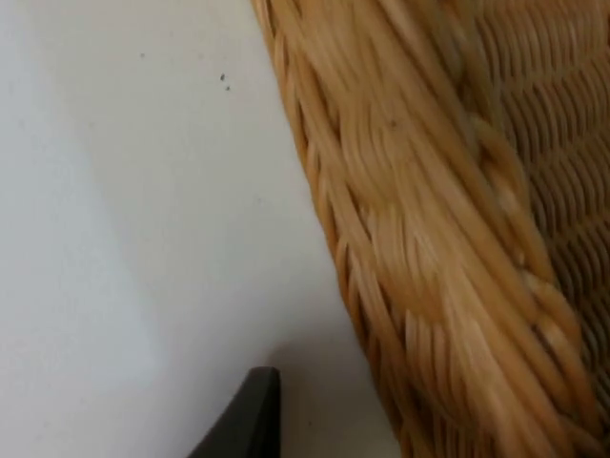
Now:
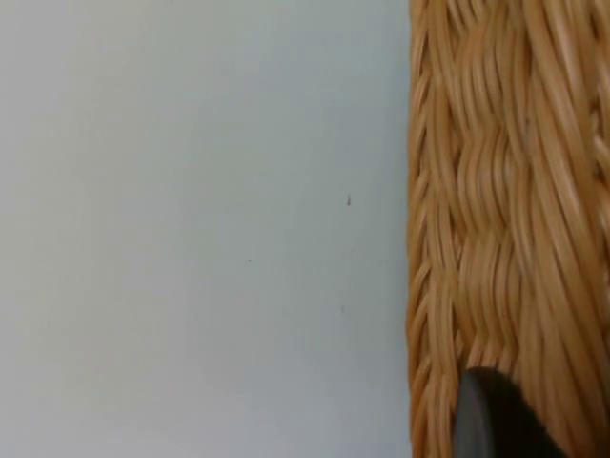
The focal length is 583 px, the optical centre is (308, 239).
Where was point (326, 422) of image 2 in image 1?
out of view
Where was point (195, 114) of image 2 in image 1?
out of view
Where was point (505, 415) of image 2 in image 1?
on the gripper
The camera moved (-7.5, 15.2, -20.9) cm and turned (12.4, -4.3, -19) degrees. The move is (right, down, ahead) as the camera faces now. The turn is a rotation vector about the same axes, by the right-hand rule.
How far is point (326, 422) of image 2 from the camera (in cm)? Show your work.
Match in image 1: out of view, so can't triangulate
Depth by eye ≈ 29.4 cm
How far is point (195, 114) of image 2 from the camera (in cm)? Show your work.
Match in image 1: out of view, so can't triangulate
Depth by eye ≈ 27.3 cm
